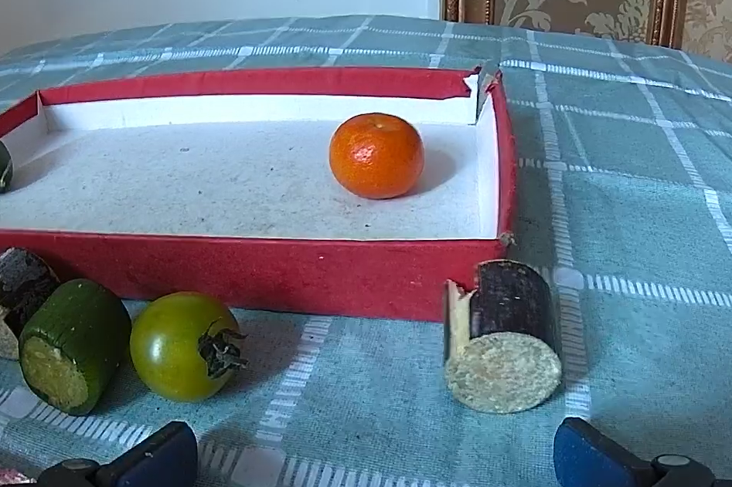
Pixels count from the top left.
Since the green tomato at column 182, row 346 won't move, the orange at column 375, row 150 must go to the left in the image to meet it.
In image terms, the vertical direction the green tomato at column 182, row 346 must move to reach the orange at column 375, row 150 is up.
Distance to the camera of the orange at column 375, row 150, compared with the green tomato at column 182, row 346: farther.
